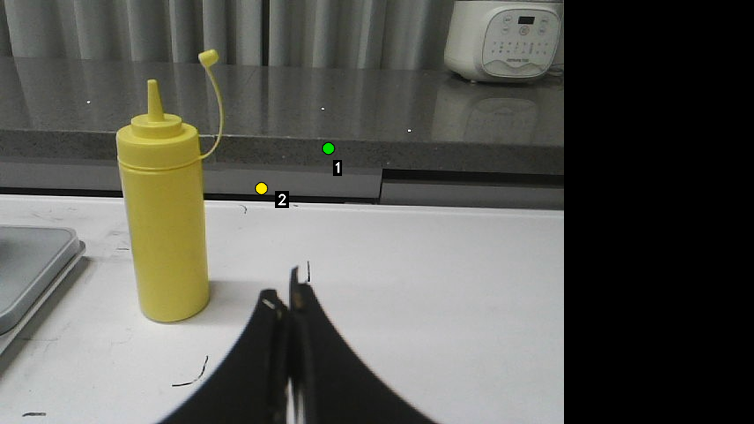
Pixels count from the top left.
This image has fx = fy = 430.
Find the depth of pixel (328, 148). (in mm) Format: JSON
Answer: {"answer_mm": 563}
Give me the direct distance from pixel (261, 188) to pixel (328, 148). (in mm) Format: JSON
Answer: {"answer_mm": 110}
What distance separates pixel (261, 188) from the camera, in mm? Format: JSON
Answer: {"answer_mm": 607}
